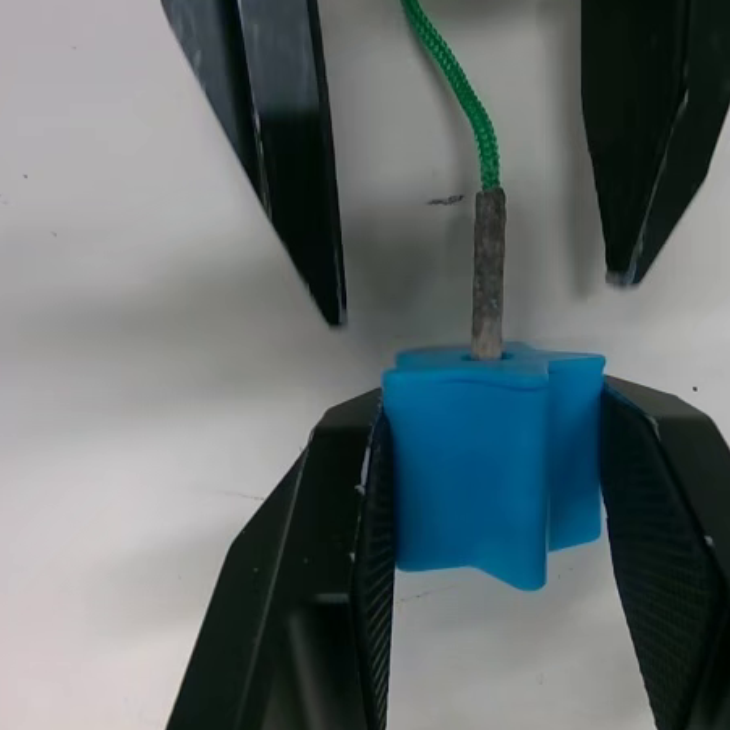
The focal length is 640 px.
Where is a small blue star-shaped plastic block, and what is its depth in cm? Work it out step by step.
Position in the image: (494, 437)
Edges: (490, 573), (494, 361)
Size in the image = √((494 − 490)² + (573 − 361)²) = 212 px
Physical size ≈ 2.8 cm
Distance = focal length × physical size ÷ size in the image = 640 × 2.8 ÷ 212 = 8.5 cm
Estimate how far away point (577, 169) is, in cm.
11.4
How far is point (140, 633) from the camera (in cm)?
10.1
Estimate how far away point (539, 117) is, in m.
0.11
